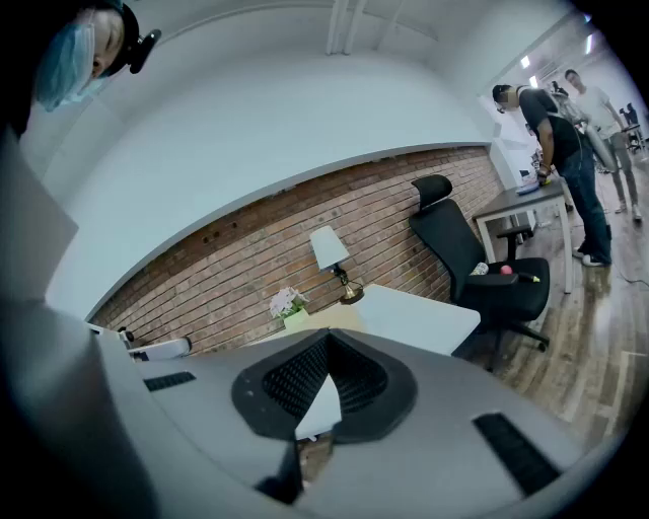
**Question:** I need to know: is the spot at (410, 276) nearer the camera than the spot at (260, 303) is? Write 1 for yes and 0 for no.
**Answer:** 0

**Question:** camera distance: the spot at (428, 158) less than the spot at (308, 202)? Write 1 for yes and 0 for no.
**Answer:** 0

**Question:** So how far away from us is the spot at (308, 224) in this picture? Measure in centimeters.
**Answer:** Approx. 83.6 cm

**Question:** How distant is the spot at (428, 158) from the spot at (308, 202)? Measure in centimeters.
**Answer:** Approx. 109.8 cm

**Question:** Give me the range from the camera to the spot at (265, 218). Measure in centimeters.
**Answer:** Approx. 80.2 cm

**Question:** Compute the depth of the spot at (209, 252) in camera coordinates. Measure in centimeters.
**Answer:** Approx. 74.0 cm

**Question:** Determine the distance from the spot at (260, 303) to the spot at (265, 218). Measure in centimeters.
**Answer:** Approx. 46.7 cm

